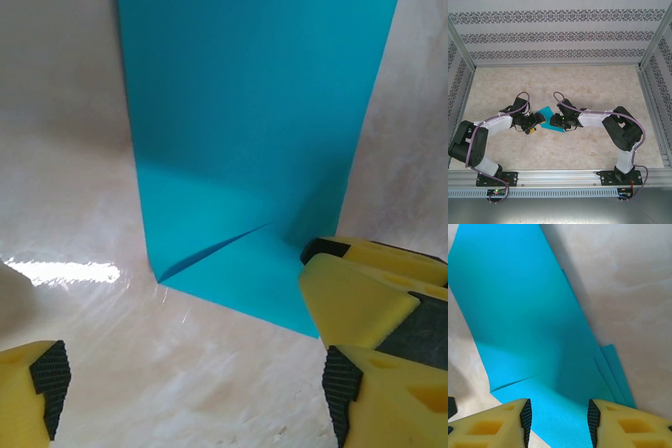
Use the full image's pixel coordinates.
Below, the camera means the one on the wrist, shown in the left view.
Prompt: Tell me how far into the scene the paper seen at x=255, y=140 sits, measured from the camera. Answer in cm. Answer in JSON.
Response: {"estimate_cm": 12.3}

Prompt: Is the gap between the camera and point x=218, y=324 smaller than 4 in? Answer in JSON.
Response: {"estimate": false}

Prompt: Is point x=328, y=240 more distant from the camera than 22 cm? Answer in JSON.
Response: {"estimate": false}

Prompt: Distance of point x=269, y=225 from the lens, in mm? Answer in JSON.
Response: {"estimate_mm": 148}

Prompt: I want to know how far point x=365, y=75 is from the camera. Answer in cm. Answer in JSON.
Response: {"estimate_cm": 14.8}

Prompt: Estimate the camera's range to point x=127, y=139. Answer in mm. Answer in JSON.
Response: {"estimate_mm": 93}

